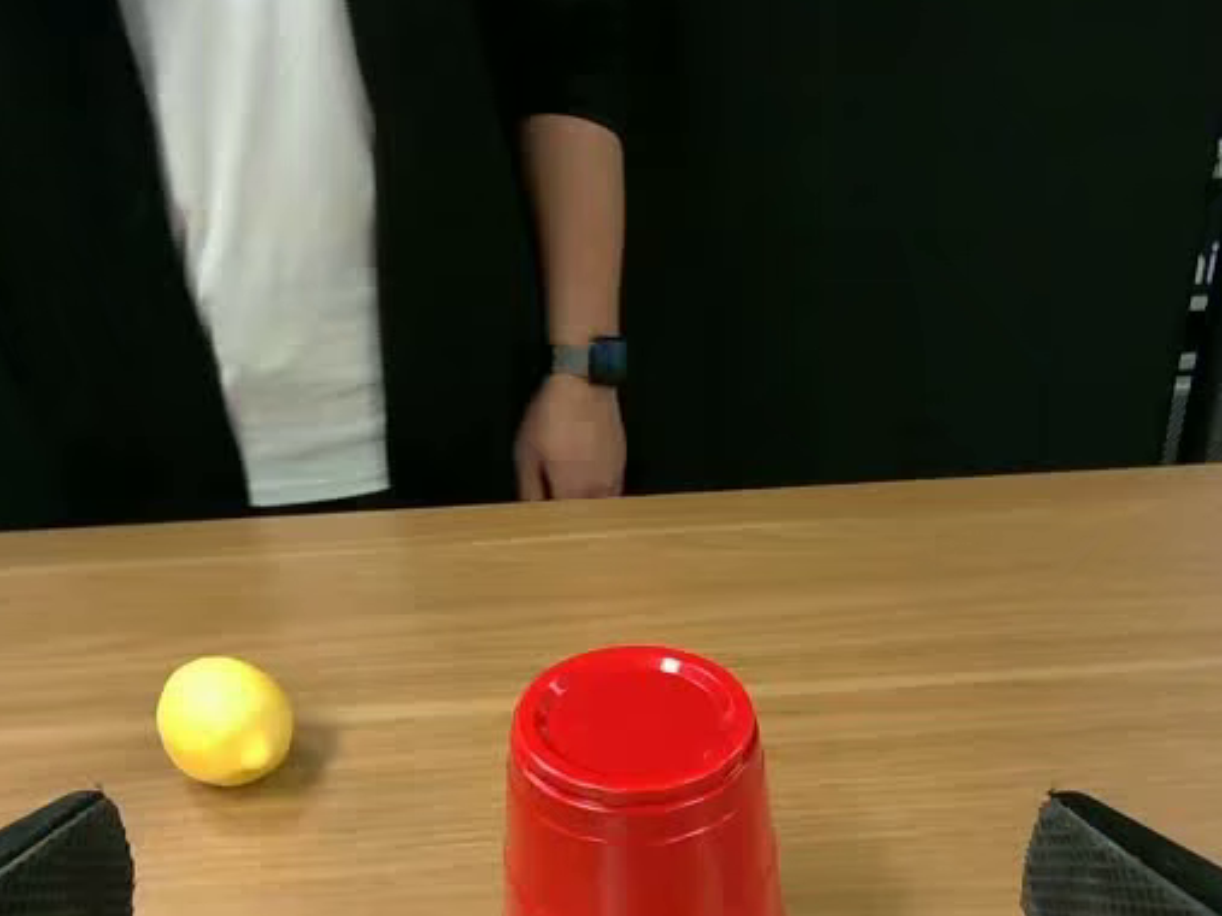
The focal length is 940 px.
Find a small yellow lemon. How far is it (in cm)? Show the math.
Pixel: (222, 719)
Edge pixels: (155, 721), (292, 721)
Apparent size = 292 - 155 = 137 px
Real size ≈ 5.5 cm
Distance from the camera = focal length · real size / apparent size = 940 · 5.5 / 137 = 37.7 cm
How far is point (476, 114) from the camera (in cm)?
61.6
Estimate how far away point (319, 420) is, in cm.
68.4
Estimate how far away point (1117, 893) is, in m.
0.078
